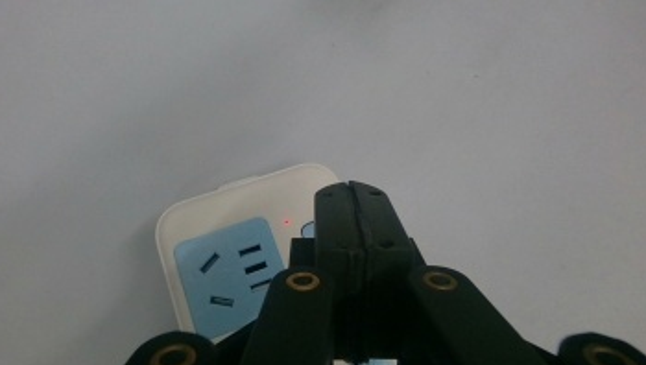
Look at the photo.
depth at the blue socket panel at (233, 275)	13.6cm
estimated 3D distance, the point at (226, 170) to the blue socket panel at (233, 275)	5.9cm
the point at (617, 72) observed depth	23.1cm
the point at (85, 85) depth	18.2cm
